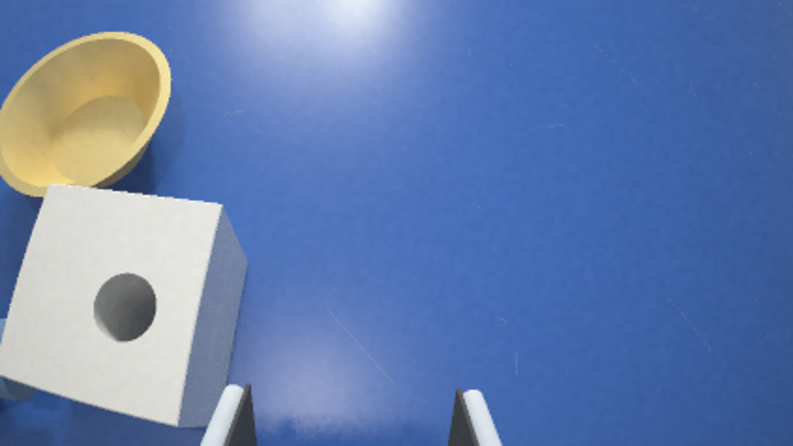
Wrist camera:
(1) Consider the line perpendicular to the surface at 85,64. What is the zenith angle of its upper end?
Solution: approx. 58 deg
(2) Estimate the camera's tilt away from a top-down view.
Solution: approx. 25 deg
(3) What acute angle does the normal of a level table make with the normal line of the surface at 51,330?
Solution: approx. 0 deg
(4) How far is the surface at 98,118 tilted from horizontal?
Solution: approx. 0 deg
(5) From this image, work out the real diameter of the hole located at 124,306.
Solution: approx. 0.021 meters
